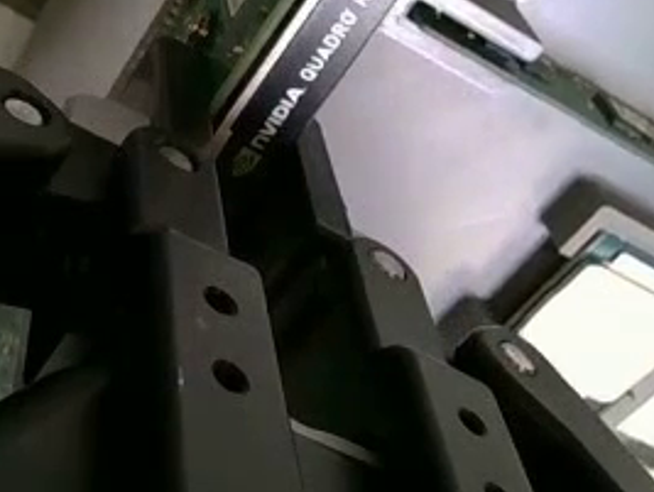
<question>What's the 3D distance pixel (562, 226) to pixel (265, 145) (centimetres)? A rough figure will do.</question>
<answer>15 centimeters</answer>
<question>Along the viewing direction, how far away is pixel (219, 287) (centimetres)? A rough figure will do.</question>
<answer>9 centimeters</answer>
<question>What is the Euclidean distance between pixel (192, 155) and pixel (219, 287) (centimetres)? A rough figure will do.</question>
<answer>3 centimeters</answer>
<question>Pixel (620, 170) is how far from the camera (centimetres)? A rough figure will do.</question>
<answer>26 centimeters</answer>
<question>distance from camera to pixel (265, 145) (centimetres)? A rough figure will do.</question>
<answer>13 centimeters</answer>
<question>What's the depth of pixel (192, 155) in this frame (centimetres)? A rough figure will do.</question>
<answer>12 centimeters</answer>
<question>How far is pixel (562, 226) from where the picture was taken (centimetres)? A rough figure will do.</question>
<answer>26 centimeters</answer>
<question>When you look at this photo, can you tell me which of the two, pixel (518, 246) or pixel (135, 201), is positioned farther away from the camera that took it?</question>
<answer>pixel (518, 246)</answer>
